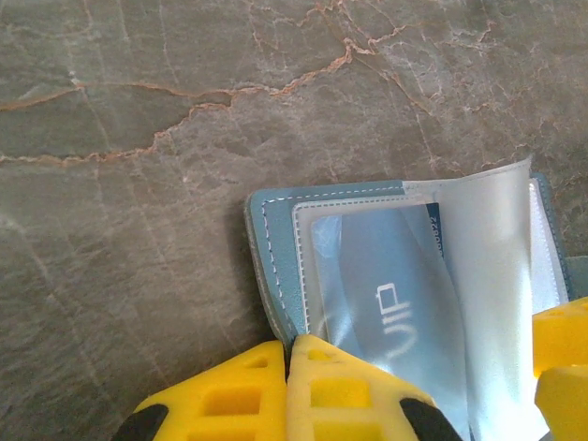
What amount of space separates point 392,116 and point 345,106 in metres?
0.02

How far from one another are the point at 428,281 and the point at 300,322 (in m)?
0.05

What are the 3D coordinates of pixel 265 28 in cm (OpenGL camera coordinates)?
(-0.9, 5.8, -11.1)

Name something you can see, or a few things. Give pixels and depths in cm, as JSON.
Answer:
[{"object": "card holder", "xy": [275, 242], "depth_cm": 9.5}]

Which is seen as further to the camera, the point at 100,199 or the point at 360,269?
the point at 360,269

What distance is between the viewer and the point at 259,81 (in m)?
0.11

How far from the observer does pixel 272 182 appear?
0.10 metres

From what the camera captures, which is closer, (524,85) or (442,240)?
(442,240)

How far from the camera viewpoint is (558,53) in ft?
0.75

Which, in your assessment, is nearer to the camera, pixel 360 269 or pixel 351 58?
pixel 360 269

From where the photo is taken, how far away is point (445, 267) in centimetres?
12.3

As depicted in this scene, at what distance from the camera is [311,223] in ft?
0.33

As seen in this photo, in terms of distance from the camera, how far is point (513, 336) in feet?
0.38

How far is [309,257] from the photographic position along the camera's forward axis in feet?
0.33

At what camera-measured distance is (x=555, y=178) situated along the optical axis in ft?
0.65

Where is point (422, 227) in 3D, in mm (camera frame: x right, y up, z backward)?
(42, -2, -120)

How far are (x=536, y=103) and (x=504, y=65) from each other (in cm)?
3.2

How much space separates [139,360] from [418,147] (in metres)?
0.12
